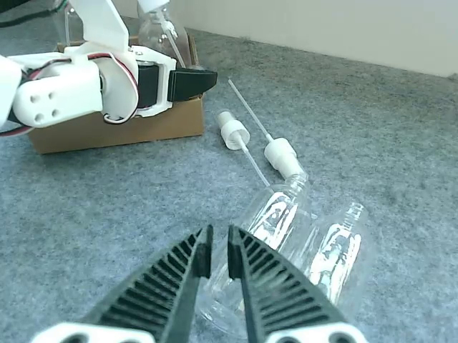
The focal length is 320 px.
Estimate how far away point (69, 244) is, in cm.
22.5
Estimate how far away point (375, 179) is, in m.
0.262
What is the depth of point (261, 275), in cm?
9.9
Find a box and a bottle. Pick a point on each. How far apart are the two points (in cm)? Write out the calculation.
Box: pixel (83, 132), depth ~ 28.1 cm
Bottle: pixel (161, 33), depth ~ 25.8 cm
Gap across the image ~ 10.5 cm
Depth gap = 28.1 - 25.8 = 2.3 cm
Straight-line distance = sqrt(gap across the image**2 + depth gap**2) = sqrt(10.5**2 + 2.3**2) = 10.7 cm
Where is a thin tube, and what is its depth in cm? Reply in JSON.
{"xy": [231, 83], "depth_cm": 37.7}
